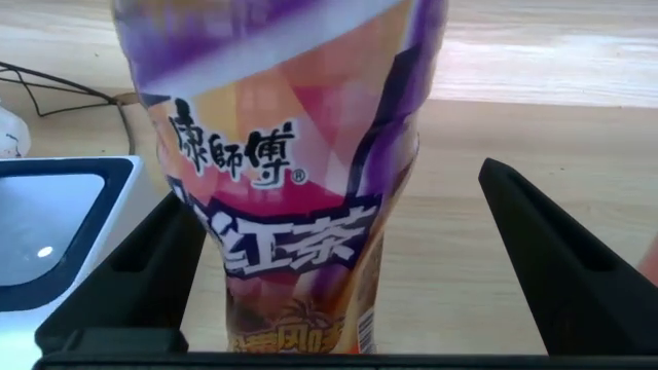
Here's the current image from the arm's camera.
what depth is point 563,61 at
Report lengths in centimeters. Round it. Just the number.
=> 42
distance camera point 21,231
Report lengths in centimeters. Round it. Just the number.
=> 15
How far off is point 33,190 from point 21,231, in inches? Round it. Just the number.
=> 1
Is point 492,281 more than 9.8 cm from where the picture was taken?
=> Yes
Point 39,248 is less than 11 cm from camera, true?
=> No
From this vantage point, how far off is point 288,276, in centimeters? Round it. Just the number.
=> 7
